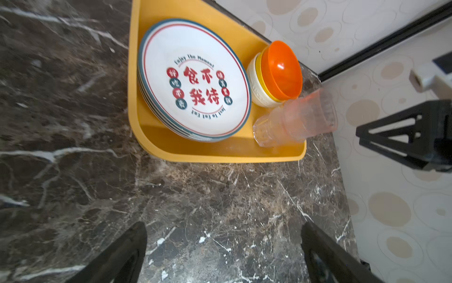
Does dragging the translucent cup rightward take it away from the middle of the image?
(A) no
(B) yes
=> B
If you read the photo like a line of Hebrew text, does the translucent cup come after or before the middle?
(A) after
(B) before
=> B
